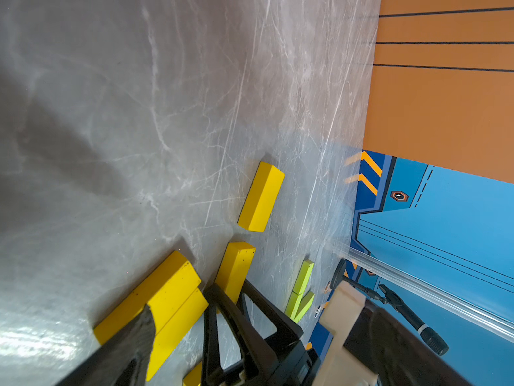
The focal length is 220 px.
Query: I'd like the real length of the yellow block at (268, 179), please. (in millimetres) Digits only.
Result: 59
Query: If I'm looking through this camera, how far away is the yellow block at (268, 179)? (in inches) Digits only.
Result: 8.0
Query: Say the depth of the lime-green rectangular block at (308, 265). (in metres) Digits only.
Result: 0.424
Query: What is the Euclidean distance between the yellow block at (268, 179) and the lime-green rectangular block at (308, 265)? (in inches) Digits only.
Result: 10.7
